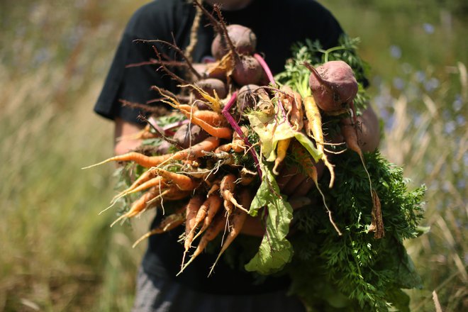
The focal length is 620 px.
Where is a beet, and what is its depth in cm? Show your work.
Location: (332, 85)
Opposite edges: (326, 62), (340, 109)
Size in pixels = sqrt((340 - 326)^2 + (109 - 62)^2) = 49 px
Real size: about 7.9 cm
Distance from the camera = focal length * real size / size in pixels = 620 * 7.9 / 49 = 100.0 cm
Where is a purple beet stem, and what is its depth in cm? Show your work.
Location: (240, 130)
Opposite edges: (227, 101), (261, 178)
Size in pixels = sqrt((261 - 227)^2 + (178 - 101)^2) = 84 px
Real size: about 14.0 cm
Distance from the camera = focal length * real size / size in pixels = 620 * 14.0 / 84 = 103.3 cm
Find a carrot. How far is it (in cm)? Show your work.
Location: (166, 157)
Opposite edges: (81, 168), (218, 145)
Size in pixels = sqrt((218 - 81)^2 + (168 - 145)^2) = 139 px
Real size: about 23.8 cm
Distance from the camera = focal length * real size / size in pixels = 620 * 23.8 / 139 = 106.2 cm
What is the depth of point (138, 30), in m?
1.21
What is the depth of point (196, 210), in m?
1.08
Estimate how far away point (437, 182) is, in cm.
161.9
